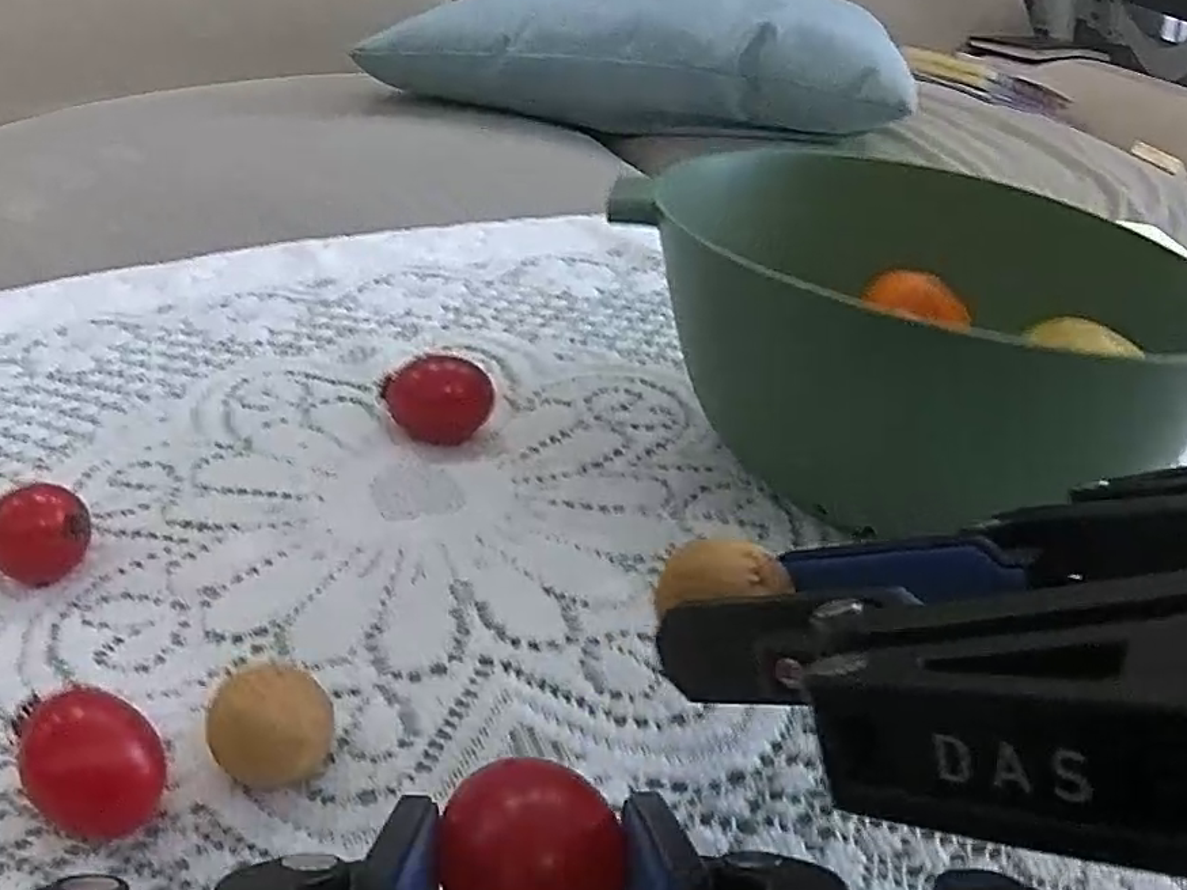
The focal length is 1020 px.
(1) depth from camera for the green two-handled bowl
Reply in plain English.
Solution: I'd say 242 mm.
(2) Check whether the small round red fruit near (440, 402) measures more than 20 mm from side to side.
Solution: yes
(3) depth of the small round red fruit near (440, 402)
Reply in plain English.
Solution: 319 mm.
